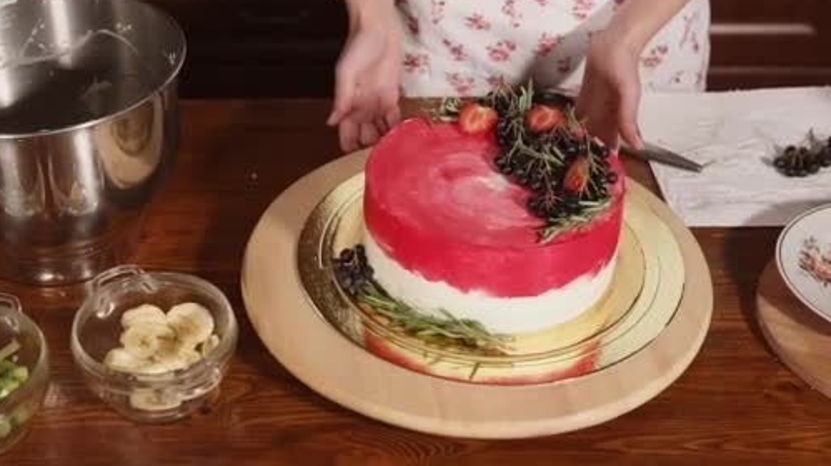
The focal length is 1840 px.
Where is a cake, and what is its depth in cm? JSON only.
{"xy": [488, 230], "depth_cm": 130.9}
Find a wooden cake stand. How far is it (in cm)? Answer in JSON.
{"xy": [452, 396], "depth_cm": 127.4}
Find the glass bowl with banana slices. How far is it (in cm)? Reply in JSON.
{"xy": [154, 342], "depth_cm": 131.6}
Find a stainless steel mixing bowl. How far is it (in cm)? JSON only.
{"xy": [40, 123], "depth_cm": 140.3}
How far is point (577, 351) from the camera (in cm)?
131.8
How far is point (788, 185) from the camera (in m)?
1.536
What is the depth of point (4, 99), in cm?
144.6
